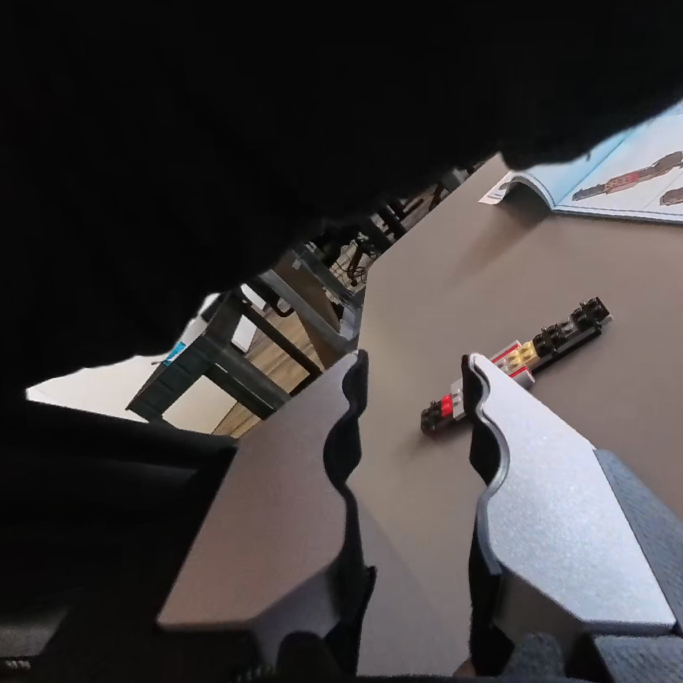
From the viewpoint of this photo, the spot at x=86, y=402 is nine feet away.
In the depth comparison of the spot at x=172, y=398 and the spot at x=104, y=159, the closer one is the spot at x=104, y=159.
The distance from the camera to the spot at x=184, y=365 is six feet.
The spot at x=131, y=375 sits ten feet from the camera.
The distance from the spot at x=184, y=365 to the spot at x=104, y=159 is six feet.
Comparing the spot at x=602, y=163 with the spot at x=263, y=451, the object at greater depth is the spot at x=602, y=163.
